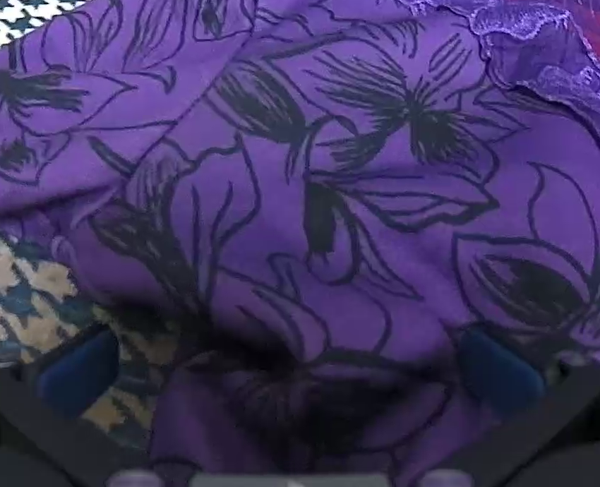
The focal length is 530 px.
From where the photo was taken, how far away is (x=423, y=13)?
0.229 metres

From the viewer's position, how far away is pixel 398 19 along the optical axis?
22.4 cm

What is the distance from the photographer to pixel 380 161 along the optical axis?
0.633 feet

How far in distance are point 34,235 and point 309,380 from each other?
113 mm

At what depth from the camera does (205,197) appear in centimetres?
17.2

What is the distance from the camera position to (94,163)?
0.169 meters

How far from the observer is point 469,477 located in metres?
0.064

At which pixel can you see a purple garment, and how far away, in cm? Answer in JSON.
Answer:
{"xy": [349, 144], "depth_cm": 19.5}

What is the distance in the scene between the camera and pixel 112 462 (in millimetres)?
66

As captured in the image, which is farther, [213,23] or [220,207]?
[213,23]

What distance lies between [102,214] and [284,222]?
0.199 feet

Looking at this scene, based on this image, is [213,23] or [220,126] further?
[213,23]

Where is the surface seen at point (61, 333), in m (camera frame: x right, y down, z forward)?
(-0.085, 0.033, 0.174)

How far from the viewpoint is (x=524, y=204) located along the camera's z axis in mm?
166

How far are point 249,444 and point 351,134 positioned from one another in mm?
118

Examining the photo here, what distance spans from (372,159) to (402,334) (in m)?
0.071

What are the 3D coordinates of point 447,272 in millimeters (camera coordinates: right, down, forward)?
(47, 9, 162)

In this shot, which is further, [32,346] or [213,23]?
[213,23]
